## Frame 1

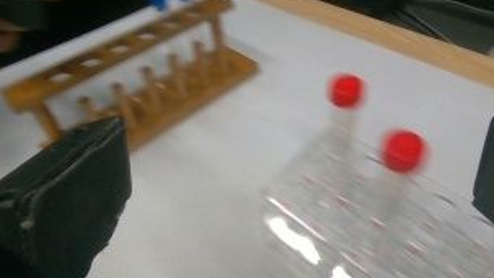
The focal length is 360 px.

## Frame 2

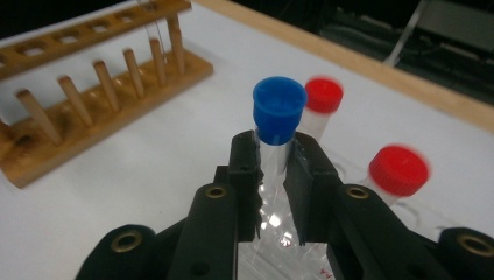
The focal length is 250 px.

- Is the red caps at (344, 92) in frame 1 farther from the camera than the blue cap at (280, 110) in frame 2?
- Yes
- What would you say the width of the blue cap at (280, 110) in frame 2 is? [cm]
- Approx. 1.2 centimetres
